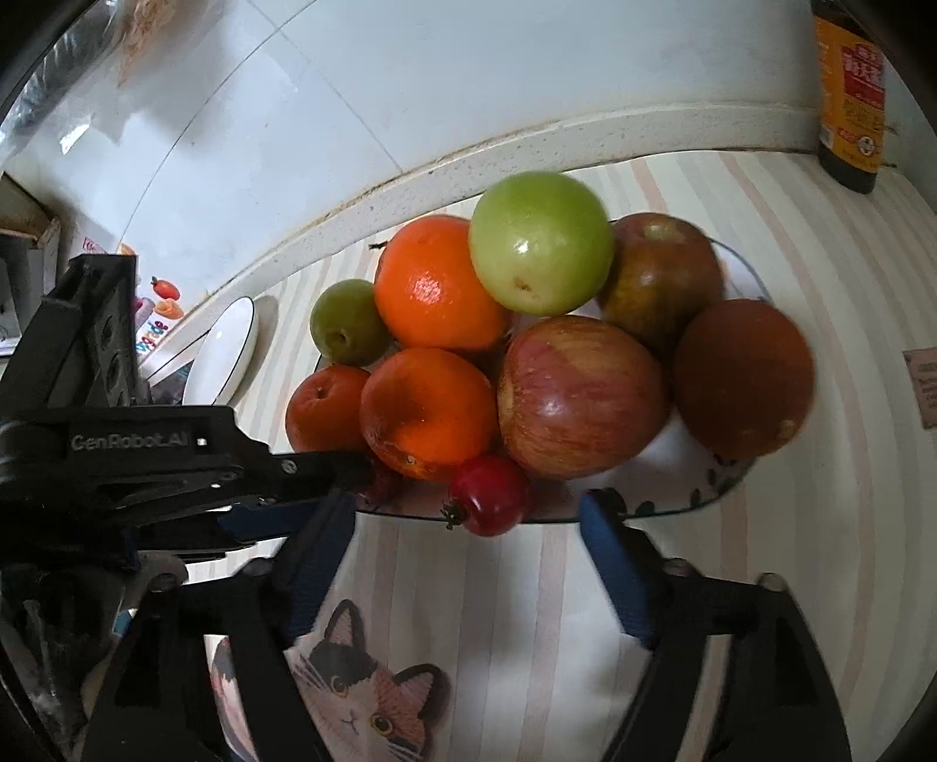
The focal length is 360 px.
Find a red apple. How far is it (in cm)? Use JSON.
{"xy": [584, 398], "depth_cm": 10.5}
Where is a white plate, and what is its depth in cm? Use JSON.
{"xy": [222, 361], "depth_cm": 38.2}
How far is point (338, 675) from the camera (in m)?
0.17
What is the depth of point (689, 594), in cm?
6.0
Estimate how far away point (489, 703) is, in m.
0.13
